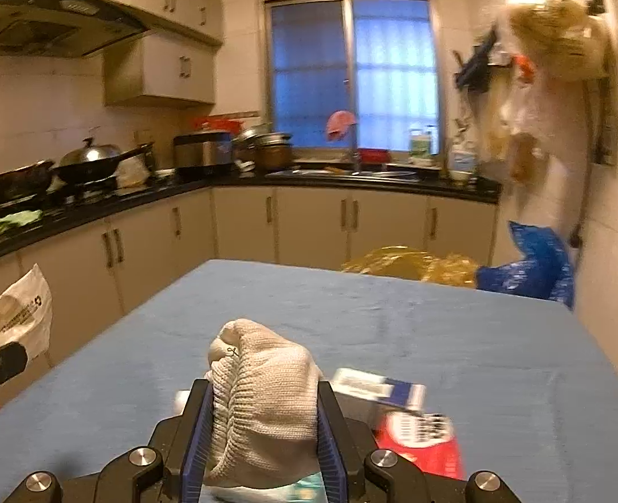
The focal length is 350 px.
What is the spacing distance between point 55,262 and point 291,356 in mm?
1091

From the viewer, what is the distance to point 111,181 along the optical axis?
135.0 cm

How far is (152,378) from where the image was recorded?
319mm

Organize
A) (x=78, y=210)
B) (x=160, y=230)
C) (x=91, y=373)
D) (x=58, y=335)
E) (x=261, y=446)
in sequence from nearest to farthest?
(x=261, y=446), (x=91, y=373), (x=58, y=335), (x=78, y=210), (x=160, y=230)

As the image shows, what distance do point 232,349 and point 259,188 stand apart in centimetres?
167.6

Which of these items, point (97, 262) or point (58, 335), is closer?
point (58, 335)

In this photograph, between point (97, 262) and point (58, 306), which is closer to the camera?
point (58, 306)

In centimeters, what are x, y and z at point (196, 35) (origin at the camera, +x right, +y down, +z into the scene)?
(-62.6, -136.7, 179.8)

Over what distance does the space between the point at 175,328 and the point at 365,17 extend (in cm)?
234.1

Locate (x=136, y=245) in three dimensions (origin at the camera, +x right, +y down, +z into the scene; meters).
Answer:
(-0.677, -0.038, 1.272)

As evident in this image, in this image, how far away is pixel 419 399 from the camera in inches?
10.33

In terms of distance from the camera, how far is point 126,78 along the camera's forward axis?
1504 mm

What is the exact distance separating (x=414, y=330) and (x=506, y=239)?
1142 mm

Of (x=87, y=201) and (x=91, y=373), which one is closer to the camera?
(x=91, y=373)

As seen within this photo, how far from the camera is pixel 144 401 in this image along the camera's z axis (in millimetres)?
283

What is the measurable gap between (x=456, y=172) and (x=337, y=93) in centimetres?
94.3

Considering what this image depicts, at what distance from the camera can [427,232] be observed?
5.186 feet

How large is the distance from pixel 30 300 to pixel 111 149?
140.3 centimetres

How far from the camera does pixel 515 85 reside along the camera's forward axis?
2.968ft

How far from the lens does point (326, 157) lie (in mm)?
2220

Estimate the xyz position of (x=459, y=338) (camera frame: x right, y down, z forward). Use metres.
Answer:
(0.201, 0.107, 0.421)

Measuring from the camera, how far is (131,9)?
1.206m

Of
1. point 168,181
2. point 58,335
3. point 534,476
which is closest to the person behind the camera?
point 534,476
